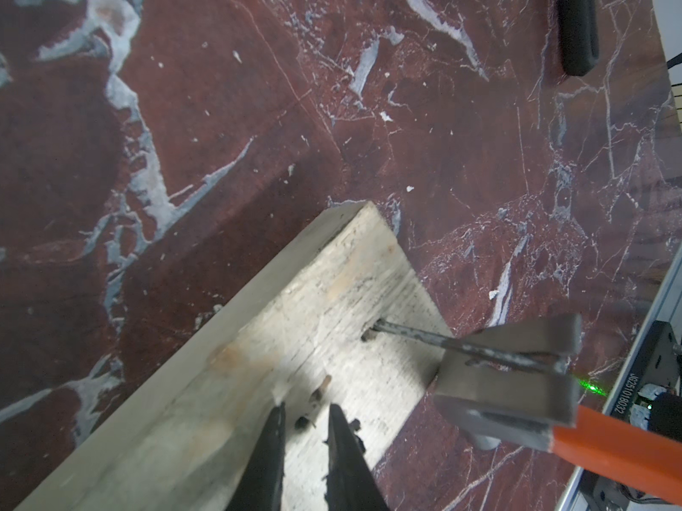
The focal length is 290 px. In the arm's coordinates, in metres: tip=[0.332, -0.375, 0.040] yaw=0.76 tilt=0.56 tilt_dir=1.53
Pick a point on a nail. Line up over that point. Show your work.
Nail: at (417, 335)
Spot straight below the gripper: (296, 405)
Gap right in the picture ≈ 0.048 m
Gap up in the picture ≈ 0.020 m
Picture right, in the arm's axes = (cos(yaw), sin(yaw)) = (cos(0.76), sin(0.76)) = (0.725, 0.689)
Picture up, in the arm's axes = (-sin(yaw), cos(yaw)) = (-0.689, 0.725)
Move = gap right × picture right + gap up × picture up = 0.048 × (0.725, 0.689) + 0.020 × (-0.689, 0.725) = (0.021, 0.048) m
Goal = tip + move = (0.332, -0.375) + (0.021, 0.048) = (0.353, -0.327) m
Length of the move = √(0.021² + 0.048²) = 0.052 m
Lined up to begin with (within 0.02 m)? 0.052 ≥ 0.02, so no
